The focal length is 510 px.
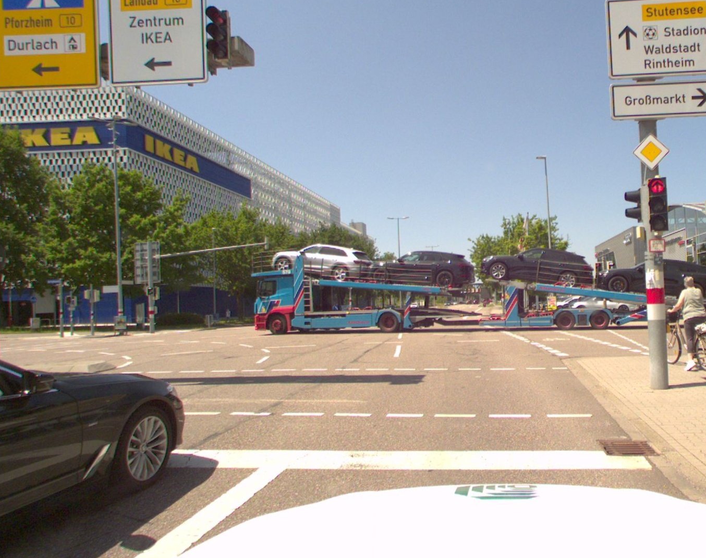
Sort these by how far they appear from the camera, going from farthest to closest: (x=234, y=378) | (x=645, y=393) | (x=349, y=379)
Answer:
(x=234, y=378), (x=349, y=379), (x=645, y=393)

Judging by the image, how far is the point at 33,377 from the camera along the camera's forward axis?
3.76 meters

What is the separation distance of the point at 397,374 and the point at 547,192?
960 inches

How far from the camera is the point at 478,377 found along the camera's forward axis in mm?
8946

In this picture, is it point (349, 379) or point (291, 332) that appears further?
point (291, 332)

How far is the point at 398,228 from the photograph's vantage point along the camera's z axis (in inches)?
2136

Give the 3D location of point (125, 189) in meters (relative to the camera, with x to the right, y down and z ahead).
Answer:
(-19.92, -8.12, 54.55)

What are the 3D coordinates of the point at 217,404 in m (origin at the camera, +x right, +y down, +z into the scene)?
(-1.80, 1.77, 7.91)

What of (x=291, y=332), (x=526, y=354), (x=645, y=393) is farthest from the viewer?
(x=291, y=332)

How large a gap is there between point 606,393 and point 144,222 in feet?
166

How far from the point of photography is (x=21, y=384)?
360cm

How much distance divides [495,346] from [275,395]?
772cm

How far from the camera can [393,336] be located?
1988 cm

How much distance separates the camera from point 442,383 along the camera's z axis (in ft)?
28.1

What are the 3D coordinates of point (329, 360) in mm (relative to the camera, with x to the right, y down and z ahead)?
(-465, 1971, 12981)

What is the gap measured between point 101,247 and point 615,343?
159 feet

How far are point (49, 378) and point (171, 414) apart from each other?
138 centimetres

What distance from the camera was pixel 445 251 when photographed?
2205 cm

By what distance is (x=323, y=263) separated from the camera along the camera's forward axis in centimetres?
2420

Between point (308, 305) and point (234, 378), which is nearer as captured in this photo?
point (234, 378)

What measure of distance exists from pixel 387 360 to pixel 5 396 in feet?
29.7

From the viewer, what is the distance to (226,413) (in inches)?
286

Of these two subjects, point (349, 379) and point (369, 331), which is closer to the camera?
point (349, 379)
